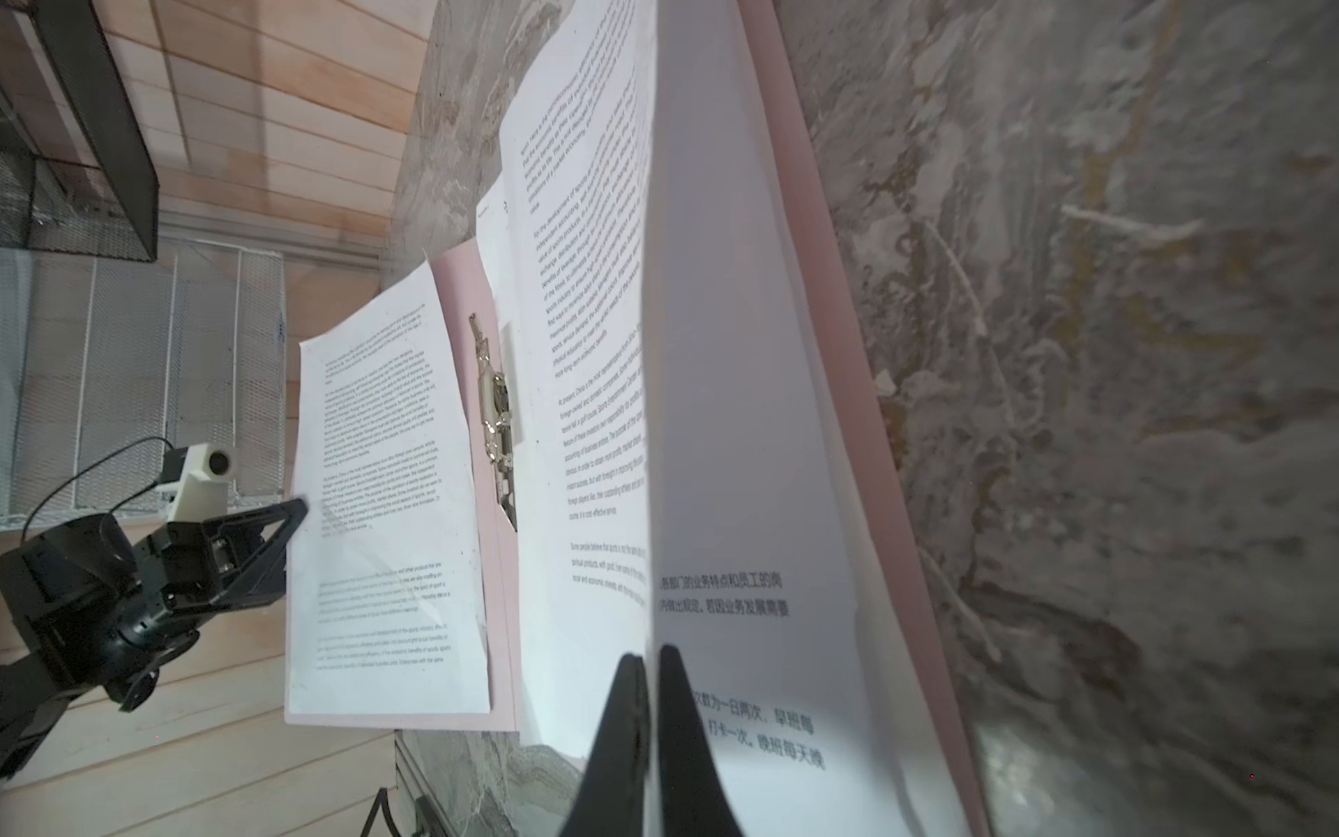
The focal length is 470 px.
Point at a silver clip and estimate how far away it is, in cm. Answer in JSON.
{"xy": [495, 402], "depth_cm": 28.3}
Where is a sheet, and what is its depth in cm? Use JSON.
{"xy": [388, 646], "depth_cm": 33.5}
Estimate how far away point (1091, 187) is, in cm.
7.7
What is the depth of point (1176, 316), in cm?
7.0
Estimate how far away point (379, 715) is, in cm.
32.7
